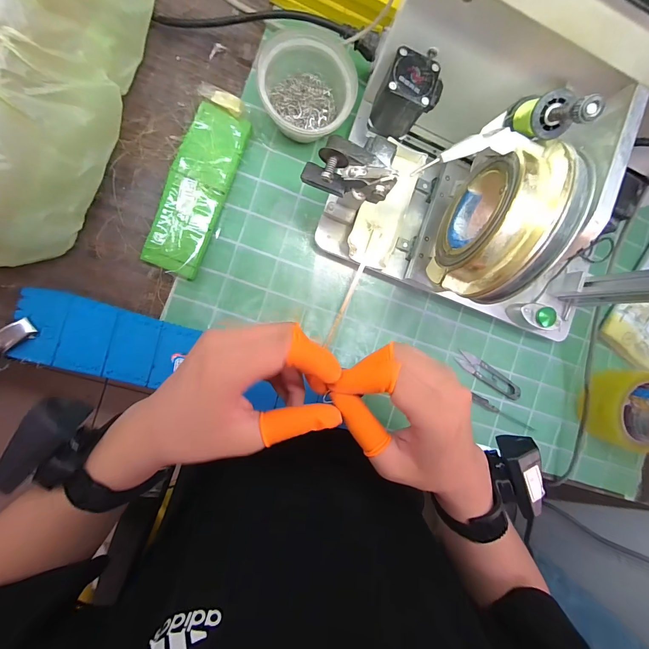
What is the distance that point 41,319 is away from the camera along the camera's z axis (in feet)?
0.987

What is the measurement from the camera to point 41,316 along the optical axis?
0.987 feet

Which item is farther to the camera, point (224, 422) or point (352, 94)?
point (352, 94)

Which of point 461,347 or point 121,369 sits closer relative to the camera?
point 121,369

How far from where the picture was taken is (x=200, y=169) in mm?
330

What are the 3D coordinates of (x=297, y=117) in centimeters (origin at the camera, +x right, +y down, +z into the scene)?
(-2.9, -22.0, 33.7)

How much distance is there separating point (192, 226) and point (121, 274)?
0.296 feet

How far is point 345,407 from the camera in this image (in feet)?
0.753

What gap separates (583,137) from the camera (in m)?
0.219

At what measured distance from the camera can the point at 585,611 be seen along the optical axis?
472 mm

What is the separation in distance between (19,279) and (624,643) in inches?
33.82

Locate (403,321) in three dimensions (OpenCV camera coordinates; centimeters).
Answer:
(9.8, -0.4, 39.4)

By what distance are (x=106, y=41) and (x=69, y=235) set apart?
17.7cm

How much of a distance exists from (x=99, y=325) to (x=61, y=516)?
16.4 centimetres

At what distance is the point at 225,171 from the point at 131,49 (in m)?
0.134

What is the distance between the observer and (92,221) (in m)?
0.324

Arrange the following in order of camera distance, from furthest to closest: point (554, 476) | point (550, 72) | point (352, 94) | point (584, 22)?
point (554, 476)
point (352, 94)
point (550, 72)
point (584, 22)

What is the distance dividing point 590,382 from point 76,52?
25.55 inches

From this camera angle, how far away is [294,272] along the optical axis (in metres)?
0.366

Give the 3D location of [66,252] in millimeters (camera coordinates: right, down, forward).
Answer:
(-260, -72, 320)

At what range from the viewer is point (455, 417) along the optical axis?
0.205 m

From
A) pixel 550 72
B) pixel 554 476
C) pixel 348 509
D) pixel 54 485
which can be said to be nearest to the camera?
pixel 54 485
